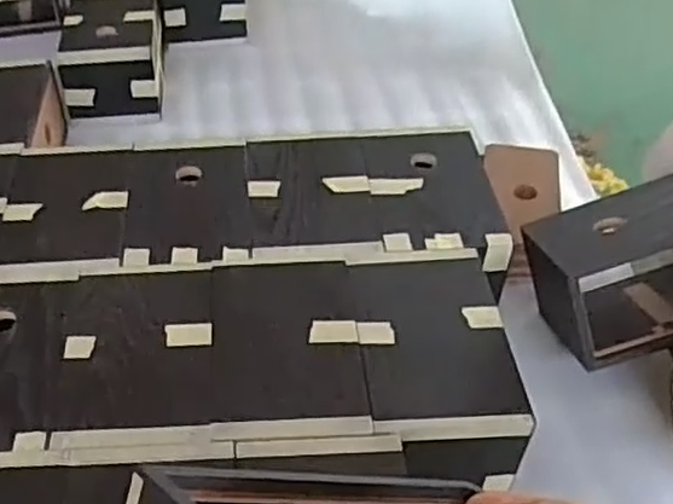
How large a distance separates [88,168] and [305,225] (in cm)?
27.1

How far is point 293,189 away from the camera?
0.883 m

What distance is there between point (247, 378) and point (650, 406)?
412 mm

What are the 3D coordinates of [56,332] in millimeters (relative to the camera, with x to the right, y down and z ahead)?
(-263, 75, 702)

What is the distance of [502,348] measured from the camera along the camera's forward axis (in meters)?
0.710

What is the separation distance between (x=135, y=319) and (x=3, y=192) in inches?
10.72

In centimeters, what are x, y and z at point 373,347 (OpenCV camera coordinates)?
(3.3, 8.7, 70.9)

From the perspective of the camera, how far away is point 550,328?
87.9 cm

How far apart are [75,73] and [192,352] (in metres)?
0.620

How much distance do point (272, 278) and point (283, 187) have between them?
15.1cm

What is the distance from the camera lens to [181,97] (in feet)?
4.080

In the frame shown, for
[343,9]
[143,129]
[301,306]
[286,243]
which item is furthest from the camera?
[343,9]

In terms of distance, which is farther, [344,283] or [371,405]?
[344,283]

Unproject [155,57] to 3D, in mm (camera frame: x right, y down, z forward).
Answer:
(-276, -294, 1184)

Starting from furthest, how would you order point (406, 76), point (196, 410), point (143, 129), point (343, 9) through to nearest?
point (343, 9) → point (406, 76) → point (143, 129) → point (196, 410)

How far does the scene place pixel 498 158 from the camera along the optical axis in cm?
109.6

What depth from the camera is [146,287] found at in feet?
2.480

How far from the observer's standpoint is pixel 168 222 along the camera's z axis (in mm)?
838

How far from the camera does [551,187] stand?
3.446 ft

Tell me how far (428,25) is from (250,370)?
3.022 feet

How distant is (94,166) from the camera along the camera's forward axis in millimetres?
902

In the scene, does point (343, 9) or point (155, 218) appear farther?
point (343, 9)

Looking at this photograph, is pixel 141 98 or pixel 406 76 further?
pixel 406 76
